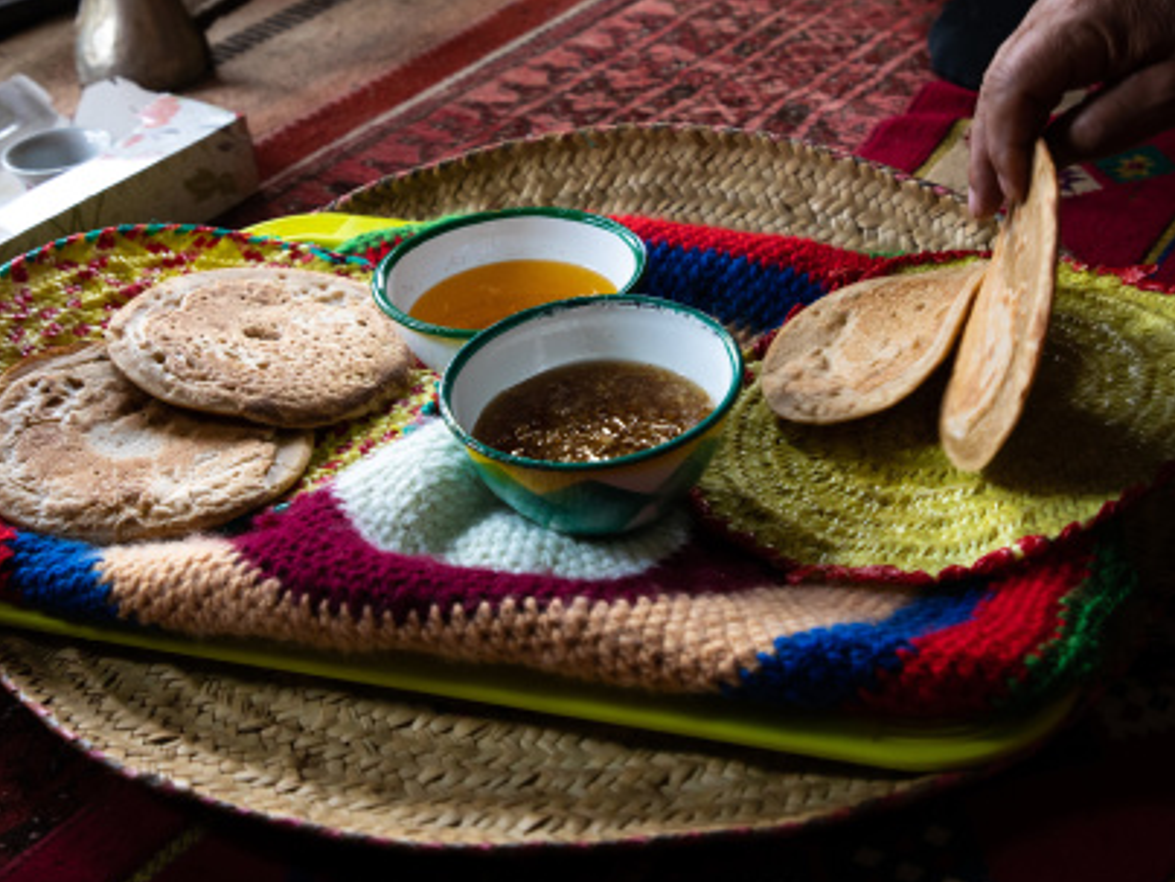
Input: Jaw opening for the ceramic bowl near (594, 342)?
Output: The ceramic bowl near (594, 342): about 11.8 centimetres.
